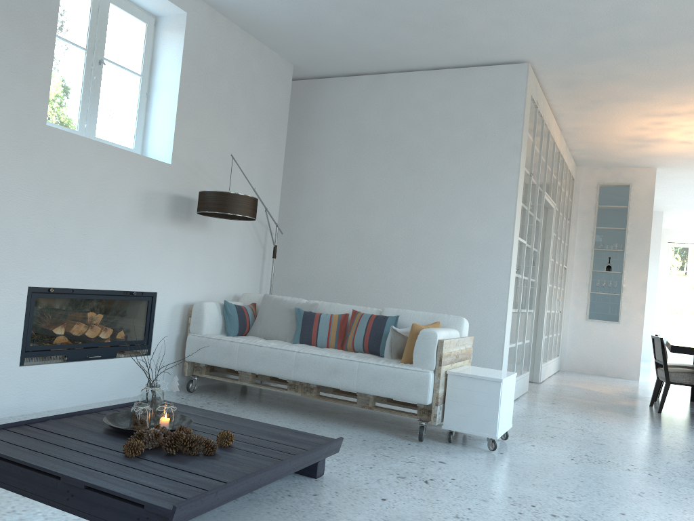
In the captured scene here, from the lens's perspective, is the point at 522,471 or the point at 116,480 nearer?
the point at 116,480

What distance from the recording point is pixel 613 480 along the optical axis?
358 centimetres

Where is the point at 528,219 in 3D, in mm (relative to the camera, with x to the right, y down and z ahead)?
(1868, -499, 6169)

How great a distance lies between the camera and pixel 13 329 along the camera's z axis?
3.69 meters

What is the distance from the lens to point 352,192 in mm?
6247

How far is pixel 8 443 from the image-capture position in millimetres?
2561

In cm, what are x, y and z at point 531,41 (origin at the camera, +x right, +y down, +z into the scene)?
(157, -194, 514)

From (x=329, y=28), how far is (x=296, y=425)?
337cm

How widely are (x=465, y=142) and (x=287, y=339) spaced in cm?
253

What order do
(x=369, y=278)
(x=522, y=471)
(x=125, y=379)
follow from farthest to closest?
(x=369, y=278), (x=125, y=379), (x=522, y=471)

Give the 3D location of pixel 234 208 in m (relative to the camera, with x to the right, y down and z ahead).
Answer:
(-0.87, -0.46, 4.61)

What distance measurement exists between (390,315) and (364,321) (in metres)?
0.23

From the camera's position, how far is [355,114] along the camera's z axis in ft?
20.6

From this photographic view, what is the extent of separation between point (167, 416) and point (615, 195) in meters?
8.37

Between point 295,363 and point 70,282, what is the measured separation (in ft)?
5.39

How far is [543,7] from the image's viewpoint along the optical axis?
4.53 metres

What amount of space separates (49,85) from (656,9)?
4.25 m

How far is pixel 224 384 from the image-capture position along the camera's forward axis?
5460mm

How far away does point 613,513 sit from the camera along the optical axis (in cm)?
300

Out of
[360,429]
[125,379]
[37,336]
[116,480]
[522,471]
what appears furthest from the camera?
[125,379]

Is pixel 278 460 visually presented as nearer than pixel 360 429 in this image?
Yes

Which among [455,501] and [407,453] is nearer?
[455,501]

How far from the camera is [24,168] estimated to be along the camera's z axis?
3676 millimetres
